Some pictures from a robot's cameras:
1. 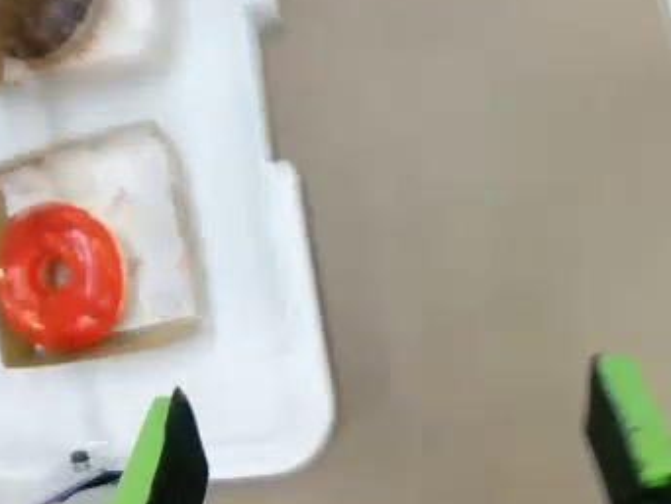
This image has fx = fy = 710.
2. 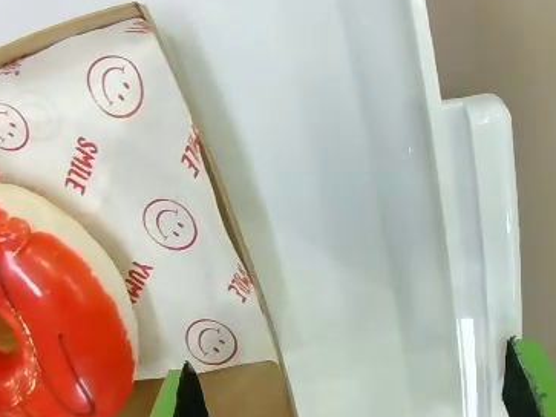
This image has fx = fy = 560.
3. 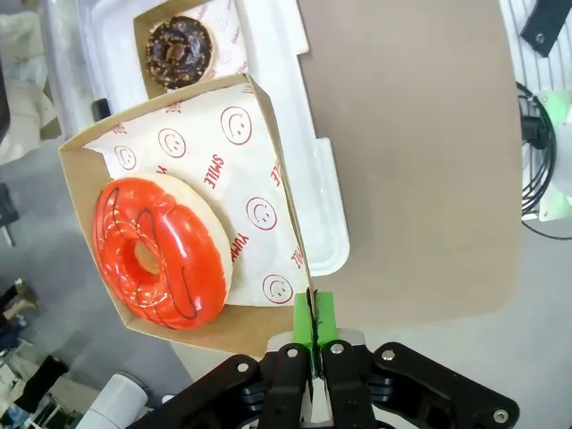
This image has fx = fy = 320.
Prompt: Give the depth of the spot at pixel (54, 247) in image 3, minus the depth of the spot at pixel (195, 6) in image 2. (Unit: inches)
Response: 72.2 in

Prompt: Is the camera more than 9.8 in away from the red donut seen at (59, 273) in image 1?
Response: Yes

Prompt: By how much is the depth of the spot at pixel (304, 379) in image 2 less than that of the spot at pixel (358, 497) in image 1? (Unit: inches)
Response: 9.4 in

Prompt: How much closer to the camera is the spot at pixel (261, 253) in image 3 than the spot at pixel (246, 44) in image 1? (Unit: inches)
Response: 9.4 in

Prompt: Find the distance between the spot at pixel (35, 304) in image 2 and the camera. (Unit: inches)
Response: Approximately 5.5 in

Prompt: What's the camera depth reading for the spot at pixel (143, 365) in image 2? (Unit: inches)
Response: Approximately 7.5 in

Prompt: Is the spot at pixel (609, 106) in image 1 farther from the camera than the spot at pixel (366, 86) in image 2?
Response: Yes

